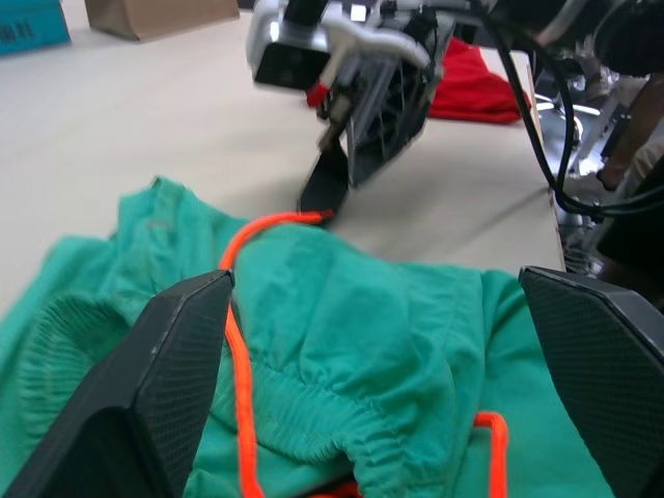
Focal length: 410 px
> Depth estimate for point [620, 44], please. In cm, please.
26.1 centimetres
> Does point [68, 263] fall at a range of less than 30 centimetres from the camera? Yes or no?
yes
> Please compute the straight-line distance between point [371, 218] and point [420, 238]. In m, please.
0.035 metres
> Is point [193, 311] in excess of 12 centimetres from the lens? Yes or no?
no
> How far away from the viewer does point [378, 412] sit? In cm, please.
13.5 centimetres
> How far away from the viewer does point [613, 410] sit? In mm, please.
68 millimetres
